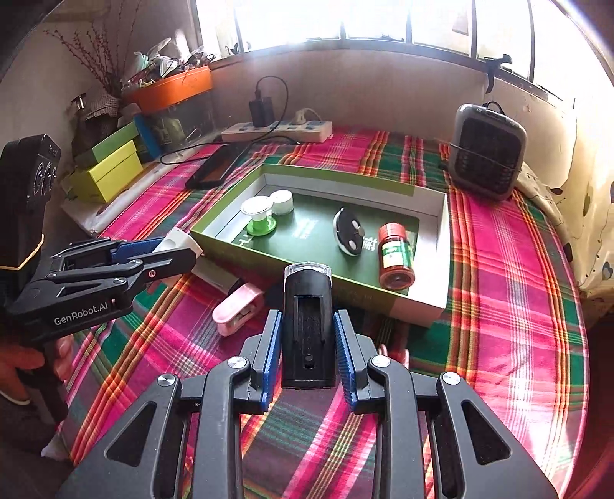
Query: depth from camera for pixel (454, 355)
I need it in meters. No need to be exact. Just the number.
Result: 0.15
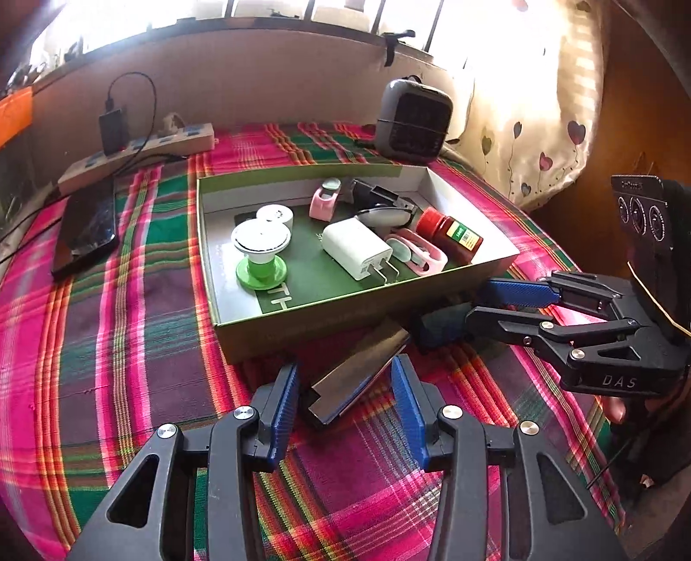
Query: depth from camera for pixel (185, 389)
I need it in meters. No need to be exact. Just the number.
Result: 0.11
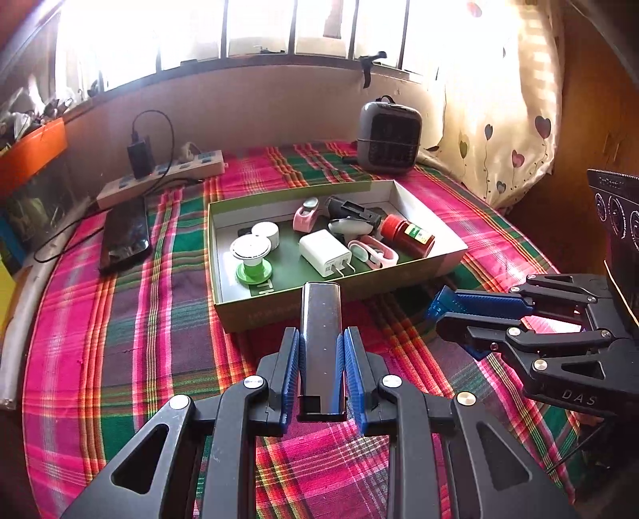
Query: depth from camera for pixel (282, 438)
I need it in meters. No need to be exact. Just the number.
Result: 0.13
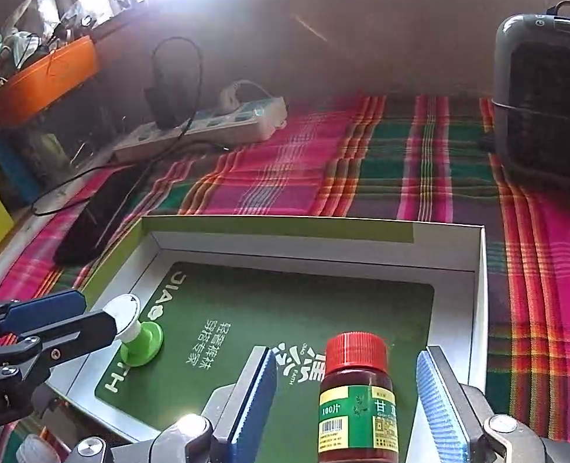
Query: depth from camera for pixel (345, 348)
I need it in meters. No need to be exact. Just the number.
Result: 0.14
